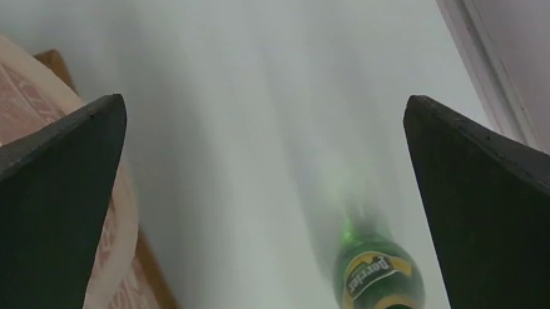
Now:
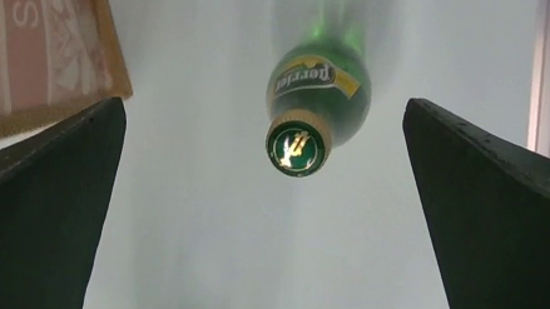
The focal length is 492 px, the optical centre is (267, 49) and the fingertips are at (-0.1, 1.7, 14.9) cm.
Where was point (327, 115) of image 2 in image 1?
[406, 293]
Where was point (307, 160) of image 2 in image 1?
out of view
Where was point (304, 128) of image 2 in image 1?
out of view
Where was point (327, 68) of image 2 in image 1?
[382, 258]
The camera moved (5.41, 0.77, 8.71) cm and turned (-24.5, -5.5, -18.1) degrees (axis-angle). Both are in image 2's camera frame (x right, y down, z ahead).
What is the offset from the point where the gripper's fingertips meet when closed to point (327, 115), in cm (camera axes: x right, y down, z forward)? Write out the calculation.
Same point in image 1: (406, 293)
Lens distortion: small
Without the rotation = (406, 293) rotated by (24.5, 5.5, 18.1) degrees = (394, 105)
Shift in x = 394 - 327 = 67 px
Pixels from centre = 394 - 267 = 127 px
Depth = (focal length · move right - pixels from centre · move ahead) / shift = (492 · 5.41 - 127 · 8.71) / 67 = (2661.72 - 1106.17) / 67 = 1555.55 / 67 = 23.2 cm
Right of the camera = (x - centre x) · depth / focal length = (327 - 267) · 23.2 / 492 = 2.8 cm
Down from the camera = (y - centre y) · depth / focal length = (115 - 49) · 23.2 / 492 = 3.1 cm
Offset = (right, down, depth) - fingertips = (2.8, 3.1, 23.2) - (-0.1, 1.7, 14.9) = (2.9, 1.4, 8.3) cm
Between the fingers? no
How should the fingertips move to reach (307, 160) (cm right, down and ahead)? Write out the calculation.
Same point in image 1: out of view, so can't triangulate
Estimated depth ≈ 20.9 cm
Right of the camera = (x - centre x) · depth / focal length = (307 - 267) · 20.9 / 492 = 1.7 cm
Down from the camera = (y - centre y) · depth / focal length = (160 - 49) · 20.9 / 492 = 4.7 cm
Offset = (right, down, depth) - fingertips = (1.7, 4.7, 20.9) - (-0.1, 1.7, 14.9) = (1.8, 3.0, 6.0) cm
Between the fingers? no
